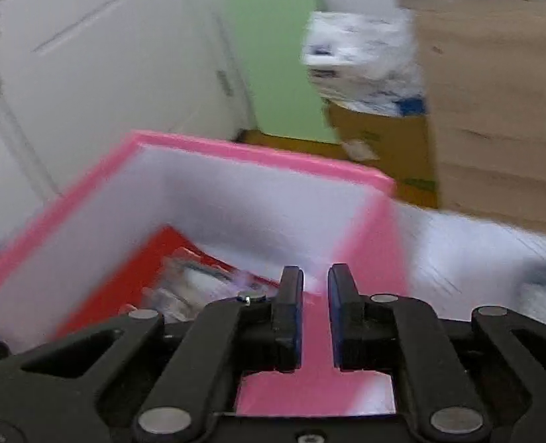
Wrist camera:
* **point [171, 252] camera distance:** 391 mm.
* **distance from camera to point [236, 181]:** 337 mm.
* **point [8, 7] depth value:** 1128 mm.
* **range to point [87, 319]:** 350 mm.
